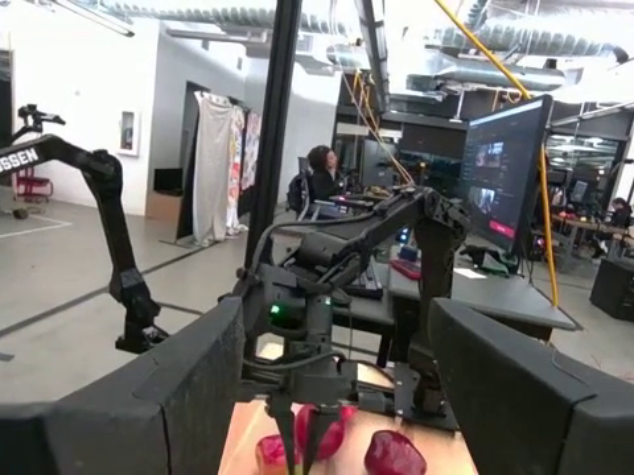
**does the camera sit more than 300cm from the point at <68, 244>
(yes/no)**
yes

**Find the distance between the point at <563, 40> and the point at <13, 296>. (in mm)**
Roughly 5167mm.

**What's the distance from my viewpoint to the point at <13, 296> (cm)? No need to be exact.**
Approximately 287cm.

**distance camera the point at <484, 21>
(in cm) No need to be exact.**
Depth: 411cm.

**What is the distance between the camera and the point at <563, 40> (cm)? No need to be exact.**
Estimated at 413cm.

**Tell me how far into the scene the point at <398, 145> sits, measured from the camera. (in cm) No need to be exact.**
549cm or so.

